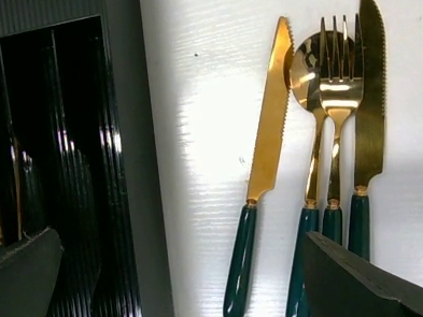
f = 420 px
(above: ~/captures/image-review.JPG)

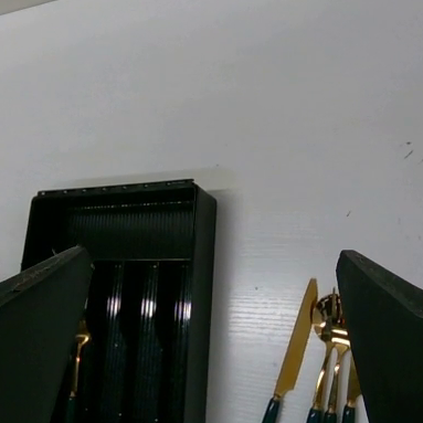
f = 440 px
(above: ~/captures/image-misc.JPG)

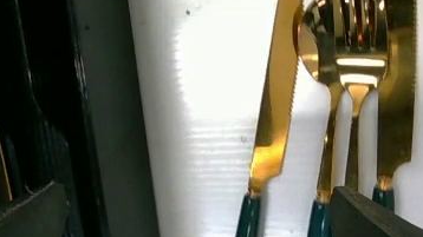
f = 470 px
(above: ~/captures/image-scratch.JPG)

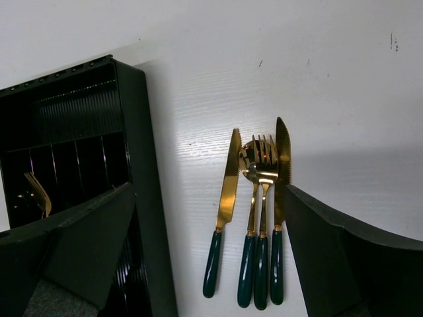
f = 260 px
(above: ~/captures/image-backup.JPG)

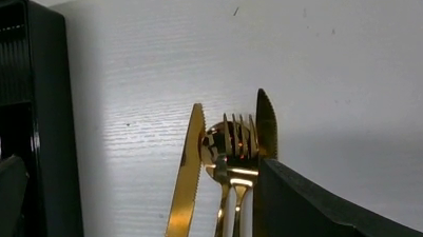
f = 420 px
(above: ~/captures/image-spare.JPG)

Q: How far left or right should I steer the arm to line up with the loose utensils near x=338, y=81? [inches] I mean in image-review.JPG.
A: The side-to-side move that centers the gripper on the loose utensils near x=338, y=81 is 3.4 inches to the right.
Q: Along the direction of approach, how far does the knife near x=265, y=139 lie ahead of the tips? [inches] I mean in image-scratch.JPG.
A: In the gripper's forward direction, the gap from the tips to the knife near x=265, y=139 measures 2.9 inches.
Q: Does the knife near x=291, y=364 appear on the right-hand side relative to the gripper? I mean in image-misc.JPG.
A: Yes
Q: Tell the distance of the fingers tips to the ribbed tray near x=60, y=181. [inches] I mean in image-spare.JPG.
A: Measured at the fingertips, my distance to the ribbed tray near x=60, y=181 is 6.9 inches.
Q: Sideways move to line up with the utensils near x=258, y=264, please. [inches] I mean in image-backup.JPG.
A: The left-right offset of the utensils near x=258, y=264 with respect to the end effector is 1.9 inches to the right.
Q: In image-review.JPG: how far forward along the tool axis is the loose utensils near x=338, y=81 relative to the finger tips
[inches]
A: The approach-axis offset between the TCP and the loose utensils near x=338, y=81 is 4.7 inches.
